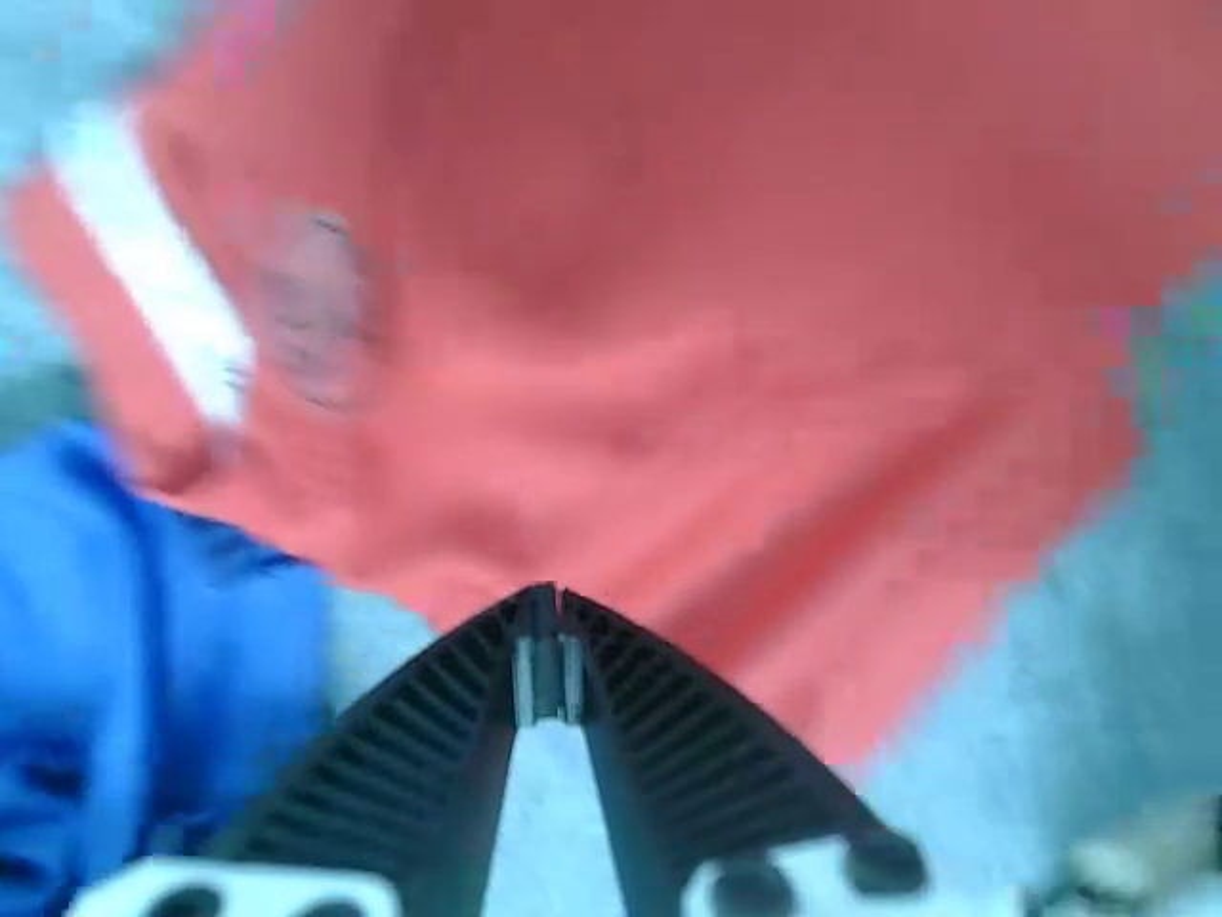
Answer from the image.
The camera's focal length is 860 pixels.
### Let's figure out how wide the white strip at pixel (100, 167) is. I need it in cm.
It measures about 1.6 cm.

